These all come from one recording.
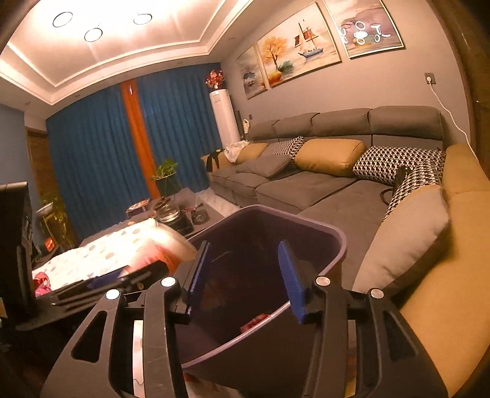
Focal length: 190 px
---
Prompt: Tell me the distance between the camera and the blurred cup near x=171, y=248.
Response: 16 centimetres

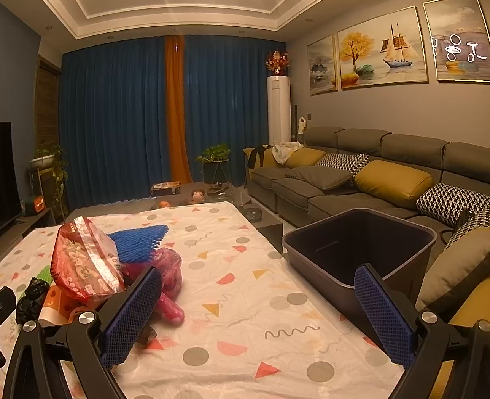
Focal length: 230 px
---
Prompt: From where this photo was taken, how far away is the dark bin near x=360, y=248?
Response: 48 centimetres

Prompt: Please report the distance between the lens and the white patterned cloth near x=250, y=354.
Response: 24 centimetres

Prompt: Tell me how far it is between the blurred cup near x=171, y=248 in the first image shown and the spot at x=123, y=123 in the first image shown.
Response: 340 centimetres

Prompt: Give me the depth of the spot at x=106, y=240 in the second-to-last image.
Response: 54 centimetres

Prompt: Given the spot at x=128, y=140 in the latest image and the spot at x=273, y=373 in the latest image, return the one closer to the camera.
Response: the spot at x=273, y=373 in the latest image

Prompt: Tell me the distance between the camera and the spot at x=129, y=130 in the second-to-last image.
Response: 265 centimetres

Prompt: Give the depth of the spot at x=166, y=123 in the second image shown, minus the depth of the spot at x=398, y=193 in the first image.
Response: 257 centimetres

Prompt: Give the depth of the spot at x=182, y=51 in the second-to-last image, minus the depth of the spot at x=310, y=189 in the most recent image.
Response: 48 centimetres

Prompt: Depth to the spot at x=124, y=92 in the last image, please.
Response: 281 centimetres

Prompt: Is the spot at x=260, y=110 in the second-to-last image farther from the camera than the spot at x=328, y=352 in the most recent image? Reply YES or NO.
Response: YES

